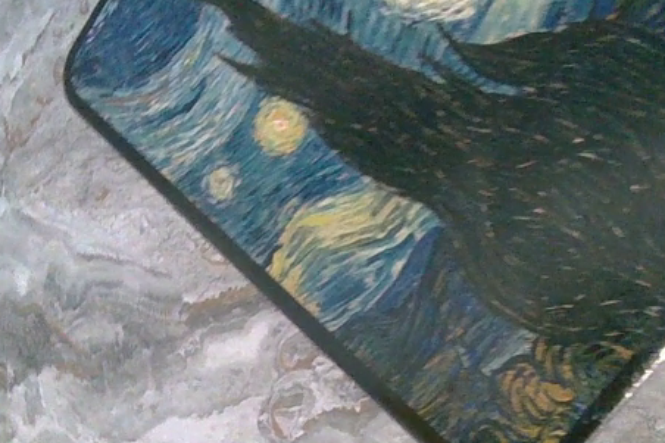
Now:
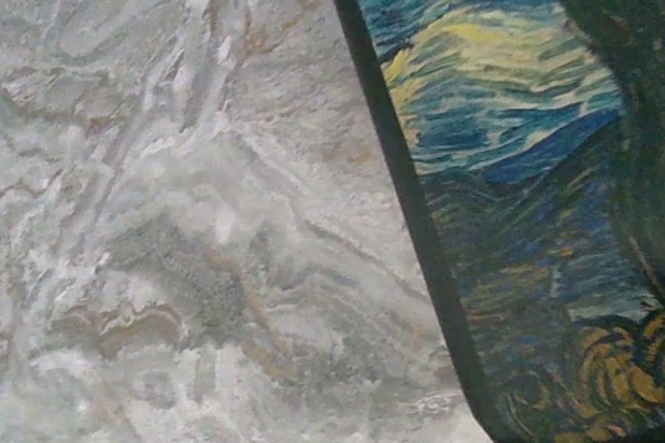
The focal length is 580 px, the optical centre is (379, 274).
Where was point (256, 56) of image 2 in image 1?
[17, 149]
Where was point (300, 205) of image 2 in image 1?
[71, 243]
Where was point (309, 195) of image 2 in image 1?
[76, 233]
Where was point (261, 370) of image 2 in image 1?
[72, 376]
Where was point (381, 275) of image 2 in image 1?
[135, 271]
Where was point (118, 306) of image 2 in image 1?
out of view
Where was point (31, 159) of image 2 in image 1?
out of view
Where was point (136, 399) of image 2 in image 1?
out of view
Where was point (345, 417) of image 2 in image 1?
[137, 383]
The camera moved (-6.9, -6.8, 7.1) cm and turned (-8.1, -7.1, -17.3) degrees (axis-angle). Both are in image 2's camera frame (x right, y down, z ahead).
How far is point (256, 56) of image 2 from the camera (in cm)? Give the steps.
Match in image 1: (17, 149)
Lens distortion: small
Corrected for the turn = (17, 149) rotated by (8.1, 7.1, 17.3) degrees = (157, -21)
Parallax in x = 157 - 256 = -99 px
Pixels from centre = 157 - 379 = -222 px
Depth = (focal length · move right - pixels from centre · move ahead) / parallax = (580 · (-6.9) - (-222) · 7.1) / (-99) = (-4002 - (-1576.2)) / (-99) = -2425.8 / (-99) = 24.5 cm
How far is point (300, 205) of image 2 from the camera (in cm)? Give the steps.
Match in image 1: (71, 243)
Lens distortion: small
Corrected for the turn = (71, 243) rotated by (8.1, 7.1, 17.3) degrees = (184, 87)
Parallax in y = 87 - 205 = -118 px
Pixels from centre = 87 - 274 = -187 px
Depth = (focal length · move down - pixels from centre · move ahead) / parallax = (580 · (-6.8) - (-187) · 7.1) / (-118) = (-3944 - (-1327.7)) / (-118) = -2616.3 / (-118) = 22.2 cm
